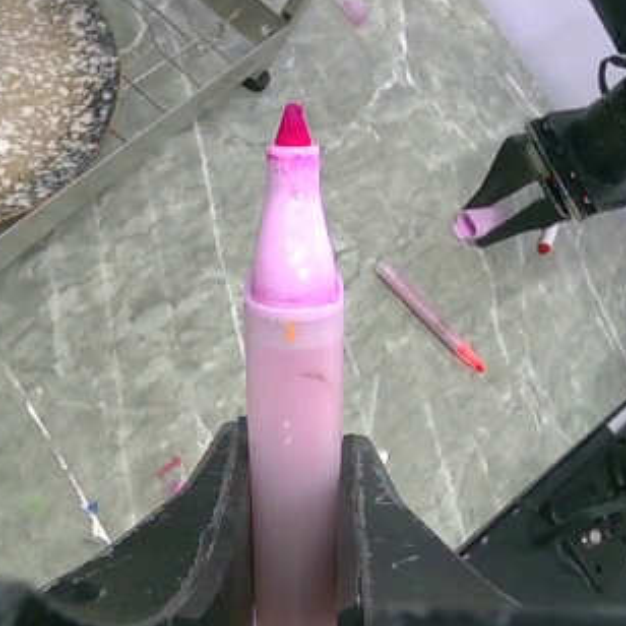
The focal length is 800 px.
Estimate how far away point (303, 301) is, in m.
0.11
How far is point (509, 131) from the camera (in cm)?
71.9
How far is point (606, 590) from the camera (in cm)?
53.4
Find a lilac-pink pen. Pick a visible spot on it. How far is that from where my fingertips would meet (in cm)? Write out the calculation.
Where the fingertips would meet: pixel (309, 449), depth ≈ 14.9 cm
Lilac-pink pen: pixel (295, 287), depth ≈ 10.7 cm
Ahead = object depth - fingertip depth = 10.7 - 14.9 = -4.2 cm
Right of the fingertips ≈ 0.0 cm
Down from the fingertips ≈ -2.7 cm
Straight-line distance = sqrt(ahead^2 + right^2 + down^2) = sqrt((-4.2)^2 + 0.0^2 + (-2.7)^2) = 5.0 cm
